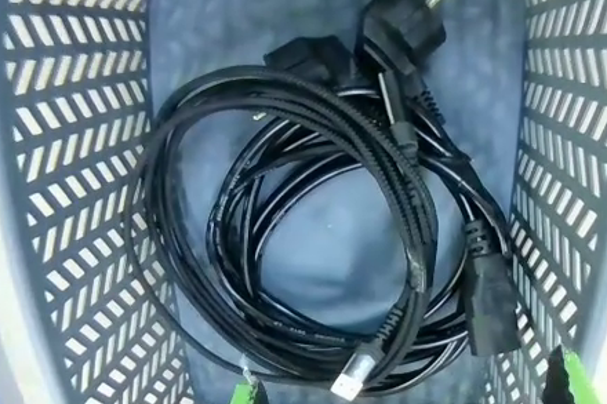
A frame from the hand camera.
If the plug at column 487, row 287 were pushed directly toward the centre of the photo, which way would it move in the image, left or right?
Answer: Left
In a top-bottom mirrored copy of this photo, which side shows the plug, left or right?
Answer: Right
